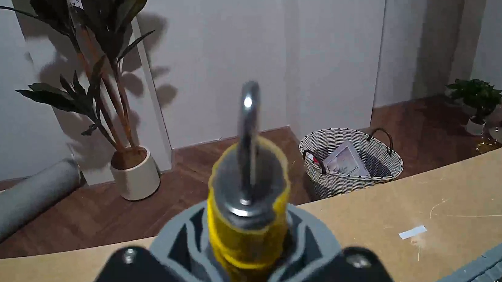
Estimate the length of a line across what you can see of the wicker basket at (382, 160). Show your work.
True size ~ 37.5 cm
Edge pixels: (305, 168), (392, 146)
Apparent size = sqrt((392 - 305)**2 + (168 - 146)**2) = 90 px
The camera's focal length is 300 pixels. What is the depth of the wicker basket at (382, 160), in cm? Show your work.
Distance = focal length * true size / apparent size = 300 * 37.5 / 90 = 125.0 cm
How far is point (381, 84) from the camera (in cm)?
202.7
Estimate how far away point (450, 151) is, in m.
1.634
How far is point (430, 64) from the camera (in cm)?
203.5
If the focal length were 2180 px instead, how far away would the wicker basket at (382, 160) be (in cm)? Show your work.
Distance = focal length * true size / apparent size = 2180 * 37.5 / 90 = 908.3 cm
